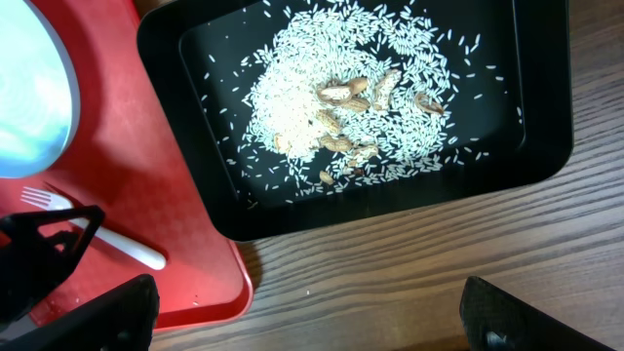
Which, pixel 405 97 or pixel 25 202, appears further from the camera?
pixel 25 202

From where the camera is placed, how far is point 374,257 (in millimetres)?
300

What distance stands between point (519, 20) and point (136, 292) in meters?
0.268

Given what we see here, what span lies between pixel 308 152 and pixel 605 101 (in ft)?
0.732

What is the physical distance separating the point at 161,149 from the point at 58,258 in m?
0.119

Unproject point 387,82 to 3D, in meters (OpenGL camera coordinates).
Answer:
(0.060, 0.070, -0.240)

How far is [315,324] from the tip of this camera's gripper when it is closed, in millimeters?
274

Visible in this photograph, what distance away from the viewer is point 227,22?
0.244 metres

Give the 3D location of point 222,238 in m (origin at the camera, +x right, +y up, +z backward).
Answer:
(-0.086, -0.063, -0.315)

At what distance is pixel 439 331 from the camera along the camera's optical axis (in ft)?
1.045

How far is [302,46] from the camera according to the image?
24.1 cm

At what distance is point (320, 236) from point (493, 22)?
0.718 feet

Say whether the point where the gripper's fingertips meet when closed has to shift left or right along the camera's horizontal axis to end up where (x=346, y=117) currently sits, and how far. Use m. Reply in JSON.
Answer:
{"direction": "right", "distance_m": 0.030}

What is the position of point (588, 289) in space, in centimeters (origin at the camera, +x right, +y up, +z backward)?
(24.9, -10.2, -28.0)

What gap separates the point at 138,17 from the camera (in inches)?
9.68

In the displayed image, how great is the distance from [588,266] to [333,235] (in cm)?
22.3

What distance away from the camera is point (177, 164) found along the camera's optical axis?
11.56 inches

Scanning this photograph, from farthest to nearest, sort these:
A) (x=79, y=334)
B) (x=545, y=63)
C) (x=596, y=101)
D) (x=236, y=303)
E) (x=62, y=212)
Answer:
1. (x=236, y=303)
2. (x=62, y=212)
3. (x=596, y=101)
4. (x=545, y=63)
5. (x=79, y=334)

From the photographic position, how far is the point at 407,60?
0.234m

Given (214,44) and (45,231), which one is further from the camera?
(45,231)

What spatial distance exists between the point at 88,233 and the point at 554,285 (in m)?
0.426

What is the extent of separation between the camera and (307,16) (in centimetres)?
23.4

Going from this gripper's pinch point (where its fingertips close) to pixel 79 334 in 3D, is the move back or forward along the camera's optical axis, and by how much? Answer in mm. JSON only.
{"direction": "back", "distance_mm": 31}

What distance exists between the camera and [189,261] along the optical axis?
0.332 meters

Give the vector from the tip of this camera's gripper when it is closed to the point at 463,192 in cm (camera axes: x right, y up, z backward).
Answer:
(11.6, 2.2, -14.1)

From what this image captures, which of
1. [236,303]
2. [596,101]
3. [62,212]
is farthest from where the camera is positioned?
[236,303]

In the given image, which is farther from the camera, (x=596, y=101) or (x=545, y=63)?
(x=596, y=101)
